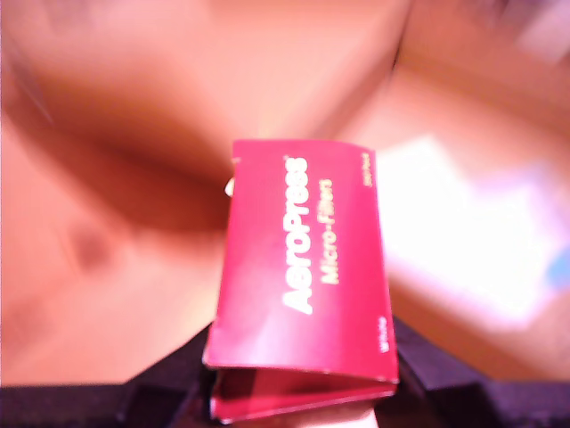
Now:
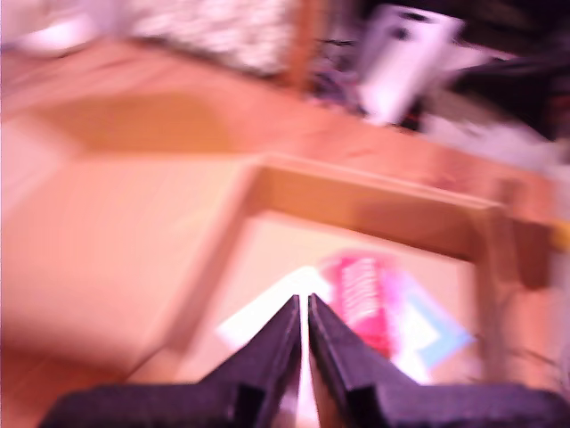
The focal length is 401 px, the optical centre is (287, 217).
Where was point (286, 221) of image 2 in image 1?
[400, 130]
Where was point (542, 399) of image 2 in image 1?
on the gripper
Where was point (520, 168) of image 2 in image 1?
out of view
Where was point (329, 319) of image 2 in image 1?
on the gripper
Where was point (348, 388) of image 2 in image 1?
on the gripper
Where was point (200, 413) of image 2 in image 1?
on the gripper
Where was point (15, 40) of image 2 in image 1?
out of view
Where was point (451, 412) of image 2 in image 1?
on the gripper
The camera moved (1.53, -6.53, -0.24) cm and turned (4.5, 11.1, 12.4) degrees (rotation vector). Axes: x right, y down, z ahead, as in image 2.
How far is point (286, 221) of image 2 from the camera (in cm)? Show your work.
Same point in image 1: (400, 130)
Lens distortion: small
Corrected for the turn = (400, 130) rotated by (-4.5, -11.1, -12.4) degrees = (302, 151)
Disparity in y = 151 - 221 = -70 px
Pixels from centre = 151 - 217 = -66 px
Depth = (focal length × move down - pixels from centre × move ahead) / disparity = (401 × (-6.53) - (-66) × (-0.24)) / (-70) = (-2618.53 - 15.84) / (-70) = -2634.37 / (-70) = 37.6 cm
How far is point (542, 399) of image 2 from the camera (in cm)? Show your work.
Same point in image 1: it moves with the camera, so can't triangulate
Depth by eye ≈ 5.3 cm
